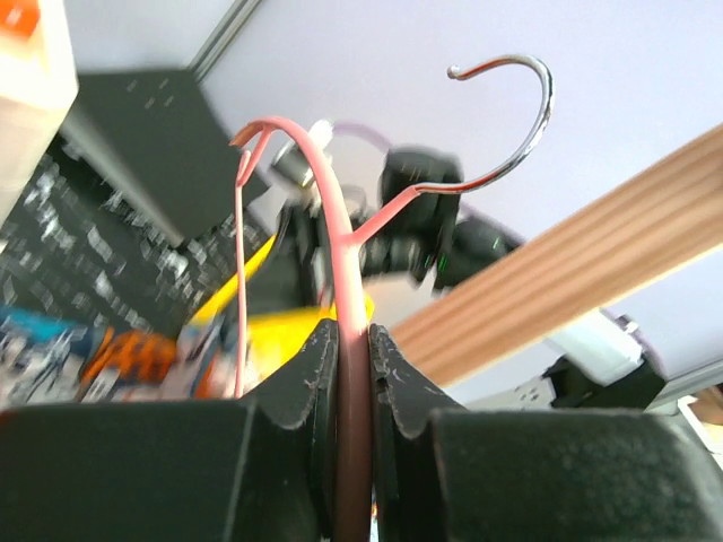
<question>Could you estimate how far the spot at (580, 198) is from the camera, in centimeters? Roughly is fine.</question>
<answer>76 cm</answer>
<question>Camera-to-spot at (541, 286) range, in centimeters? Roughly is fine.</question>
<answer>21 cm</answer>
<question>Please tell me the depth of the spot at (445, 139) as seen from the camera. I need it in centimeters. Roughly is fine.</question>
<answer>80 cm</answer>
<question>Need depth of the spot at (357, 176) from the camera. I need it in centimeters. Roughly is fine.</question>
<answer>88 cm</answer>
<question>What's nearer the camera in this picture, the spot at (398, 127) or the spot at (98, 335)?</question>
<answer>The spot at (98, 335)</answer>
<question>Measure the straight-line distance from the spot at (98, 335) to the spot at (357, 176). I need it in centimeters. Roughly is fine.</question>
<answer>56 cm</answer>
